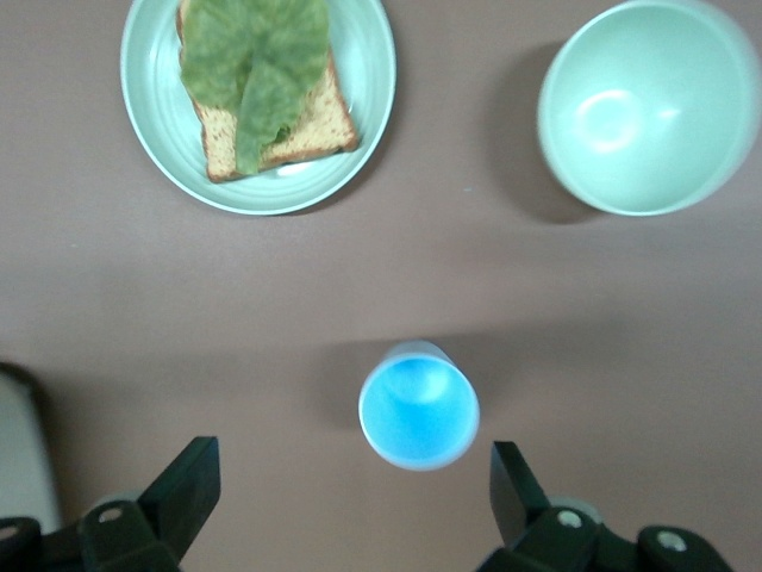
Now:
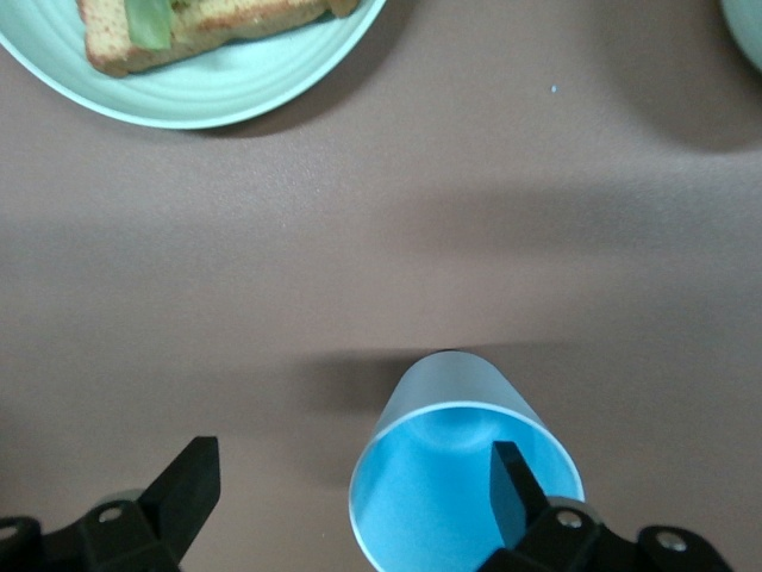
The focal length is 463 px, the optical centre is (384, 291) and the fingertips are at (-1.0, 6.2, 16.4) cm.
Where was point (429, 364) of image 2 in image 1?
[399, 345]
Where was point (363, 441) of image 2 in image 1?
[360, 397]
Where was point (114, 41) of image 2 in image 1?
[223, 167]
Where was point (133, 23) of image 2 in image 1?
[239, 161]
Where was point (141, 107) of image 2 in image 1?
[232, 201]
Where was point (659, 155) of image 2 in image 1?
[526, 224]
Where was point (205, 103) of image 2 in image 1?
[269, 198]
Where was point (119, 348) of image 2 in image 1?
[206, 342]
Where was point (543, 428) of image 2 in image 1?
[464, 378]
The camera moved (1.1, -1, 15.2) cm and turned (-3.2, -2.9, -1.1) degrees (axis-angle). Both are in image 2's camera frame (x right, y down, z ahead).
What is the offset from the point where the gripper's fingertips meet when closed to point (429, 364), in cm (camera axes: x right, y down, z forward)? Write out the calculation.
Same point in image 1: (399, 345)
Lens distortion: small
With the camera's turn undone = (399, 345) rotated by (3.2, 2.9, 1.1) degrees = (422, 320)
Disparity in y = 320 - 364 = -44 px
Pixels from centre = 320 - 291 = 29 px
Depth = (focal length × move down - pixels from centre × move ahead) / disparity = (463 × (-1) - 29 × 15.2) / (-44) = (-463 - 440.8) / (-44) = -903.8 / (-44) = 20.5 cm
Right of the camera = (x - centre x) × depth / focal length = (429 - 384) × 20.5 / 463 = 2.0 cm
Down from the camera = (y - centre y) × depth / focal length = (364 - 291) × 20.5 / 463 = 3.2 cm
Offset = (right, down, depth) - fingertips = (2.0, 3.2, 20.5) - (-1.0, 6.2, 16.4) = (3.0, -3.0, 4.1) cm
Is that point where the fingertips would close? no
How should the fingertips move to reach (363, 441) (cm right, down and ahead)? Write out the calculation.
Same point in image 1: (360, 397)
Lens distortion: small
With the camera's turn undone = (360, 397) rotated by (3.2, 2.9, 1.1) degrees = (382, 370)
Disparity in y = 370 - 441 = -71 px
Pixels from centre = 370 - 291 = 79 px
Depth = (focal length × move down - pixels from centre × move ahead) / disparity = (463 × (-1) - 79 × 15.2) / (-71) = (-463 - 1200.8) / (-71) = -1663.8 / (-71) = 23.4 cm
Right of the camera = (x - centre x) × depth / focal length = (363 - 384) × 23.4 / 463 = -1.1 cm
Down from the camera = (y - centre y) × depth / focal length = (441 - 291) × 23.4 / 463 = 7.6 cm
Offset = (right, down, depth) - fingertips = (-1.1, 7.6, 23.4) - (-1.0, 6.2, 16.4) = (-0.1, 1.4, 7.0) cm
Is that point where the fingertips would close? no
